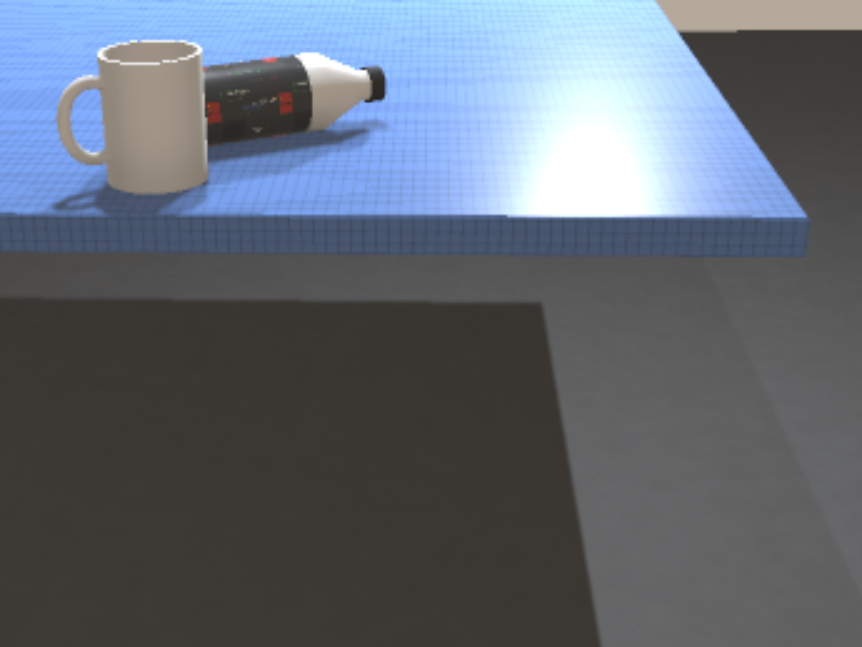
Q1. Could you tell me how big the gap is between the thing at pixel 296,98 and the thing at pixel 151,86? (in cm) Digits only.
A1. 0.7

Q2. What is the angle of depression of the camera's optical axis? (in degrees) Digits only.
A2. 24

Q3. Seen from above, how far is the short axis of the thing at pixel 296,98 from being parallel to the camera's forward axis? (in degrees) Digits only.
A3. 28

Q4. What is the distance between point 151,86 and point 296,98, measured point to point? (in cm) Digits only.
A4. 16.3

